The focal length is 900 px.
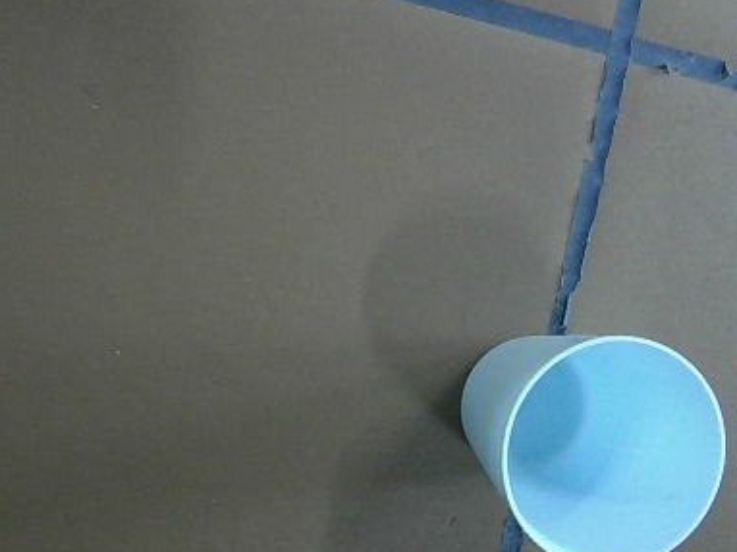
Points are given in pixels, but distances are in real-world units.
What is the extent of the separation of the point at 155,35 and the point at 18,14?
0.048 meters

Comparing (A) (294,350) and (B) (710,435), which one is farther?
(A) (294,350)

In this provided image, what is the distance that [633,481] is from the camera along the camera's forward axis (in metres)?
0.325

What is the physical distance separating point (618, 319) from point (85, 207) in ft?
0.709

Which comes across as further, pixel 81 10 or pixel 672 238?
pixel 672 238

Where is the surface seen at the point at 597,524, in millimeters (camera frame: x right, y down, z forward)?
(81, 88, 316)

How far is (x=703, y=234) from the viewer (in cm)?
37.7

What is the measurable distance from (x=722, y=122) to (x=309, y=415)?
0.686 feet

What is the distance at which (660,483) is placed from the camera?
0.312m

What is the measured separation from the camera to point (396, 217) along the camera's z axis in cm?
35.3

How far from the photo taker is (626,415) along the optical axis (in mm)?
340

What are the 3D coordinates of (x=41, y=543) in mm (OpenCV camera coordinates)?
(-123, 100, 334)

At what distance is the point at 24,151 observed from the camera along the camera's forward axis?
326 mm

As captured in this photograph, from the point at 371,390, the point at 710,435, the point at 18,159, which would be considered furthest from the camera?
the point at 371,390

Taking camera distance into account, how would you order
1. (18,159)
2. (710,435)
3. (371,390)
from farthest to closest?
(371,390) > (18,159) > (710,435)

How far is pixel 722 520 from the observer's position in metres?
0.386

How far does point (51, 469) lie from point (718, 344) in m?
0.275

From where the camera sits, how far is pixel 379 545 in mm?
358

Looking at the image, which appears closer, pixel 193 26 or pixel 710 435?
pixel 710 435

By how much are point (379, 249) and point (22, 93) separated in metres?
0.143

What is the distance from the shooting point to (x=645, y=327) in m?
0.375

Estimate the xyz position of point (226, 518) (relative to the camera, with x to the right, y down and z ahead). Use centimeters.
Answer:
(-5.5, 9.4, 34.6)

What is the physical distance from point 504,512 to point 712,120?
0.603 feet
